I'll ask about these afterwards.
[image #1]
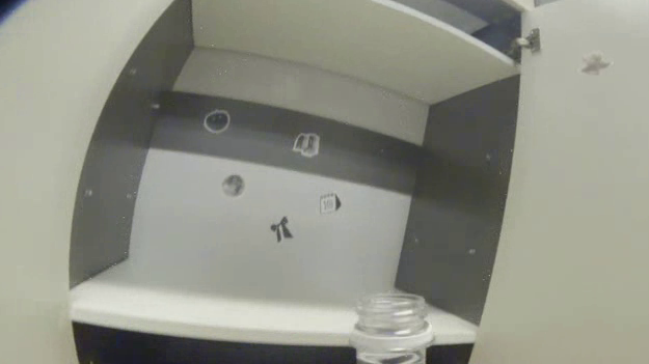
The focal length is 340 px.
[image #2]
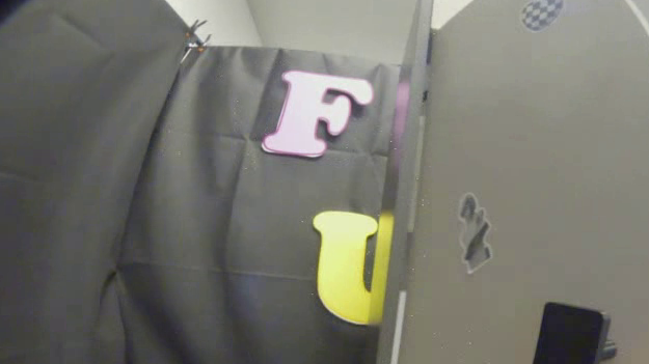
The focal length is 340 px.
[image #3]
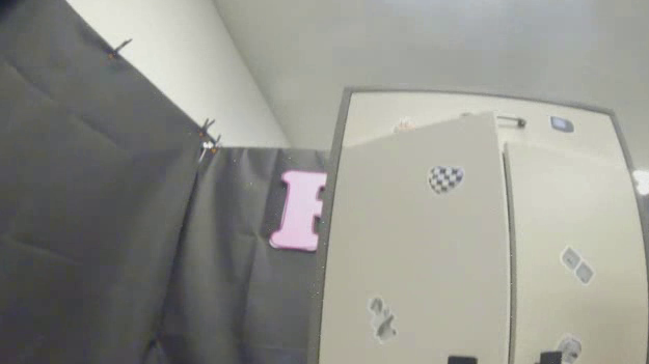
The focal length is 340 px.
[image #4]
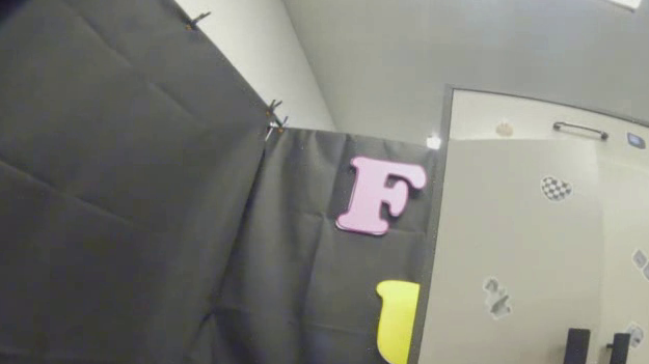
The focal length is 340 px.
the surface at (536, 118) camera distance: 51.8cm
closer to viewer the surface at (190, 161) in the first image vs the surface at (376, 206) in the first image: the surface at (190, 161) in the first image
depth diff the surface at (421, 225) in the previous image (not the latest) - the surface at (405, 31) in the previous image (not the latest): -152.7cm
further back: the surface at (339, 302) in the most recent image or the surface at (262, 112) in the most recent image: the surface at (262, 112) in the most recent image
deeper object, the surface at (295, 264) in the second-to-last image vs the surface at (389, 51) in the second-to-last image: the surface at (389, 51) in the second-to-last image
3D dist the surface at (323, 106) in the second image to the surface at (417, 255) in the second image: 78.0cm
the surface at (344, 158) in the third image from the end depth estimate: 93.8cm
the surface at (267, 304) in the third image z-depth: 95.4cm
